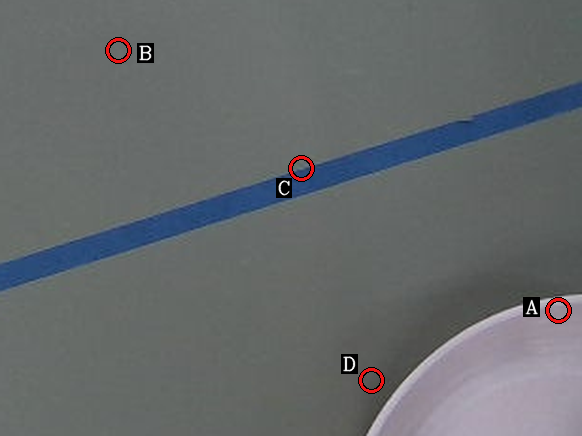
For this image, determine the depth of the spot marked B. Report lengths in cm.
35.2 cm
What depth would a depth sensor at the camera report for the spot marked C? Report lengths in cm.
36.0 cm
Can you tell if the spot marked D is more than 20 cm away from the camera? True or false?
true
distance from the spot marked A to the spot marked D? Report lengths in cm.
7.5 cm
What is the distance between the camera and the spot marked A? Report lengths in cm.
34.6 cm
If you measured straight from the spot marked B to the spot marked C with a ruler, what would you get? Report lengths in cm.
8.9 cm
